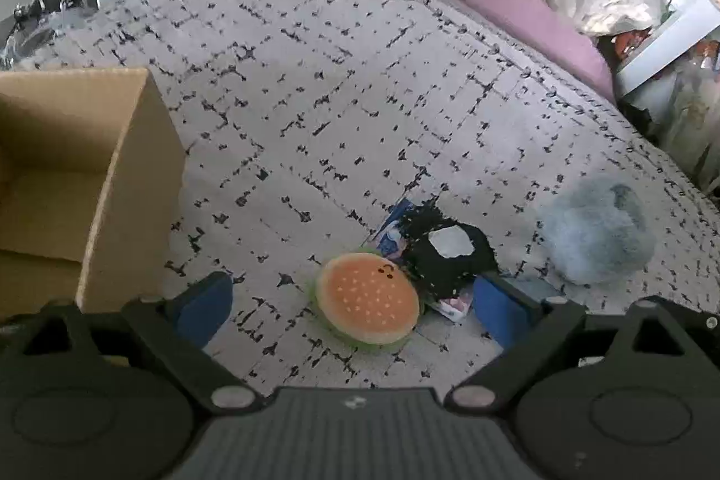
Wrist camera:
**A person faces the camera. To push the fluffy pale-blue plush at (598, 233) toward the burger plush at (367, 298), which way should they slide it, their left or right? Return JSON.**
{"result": "right"}

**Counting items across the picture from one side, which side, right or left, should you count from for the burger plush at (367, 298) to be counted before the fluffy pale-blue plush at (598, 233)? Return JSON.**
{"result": "left"}

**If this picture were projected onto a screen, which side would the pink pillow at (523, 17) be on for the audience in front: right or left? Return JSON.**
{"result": "right"}

